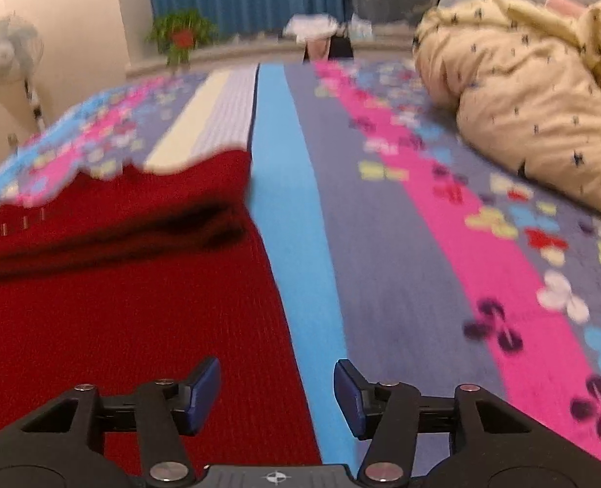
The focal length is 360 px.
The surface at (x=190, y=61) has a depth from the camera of 1882 millimeters.
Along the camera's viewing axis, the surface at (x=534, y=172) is 528 millimeters out.
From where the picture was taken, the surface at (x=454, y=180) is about 553 millimeters away.
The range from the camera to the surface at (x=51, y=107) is 1820 millimeters.
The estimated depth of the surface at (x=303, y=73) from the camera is 1299 millimeters.
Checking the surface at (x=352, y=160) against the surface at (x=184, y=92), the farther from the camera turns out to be the surface at (x=184, y=92).
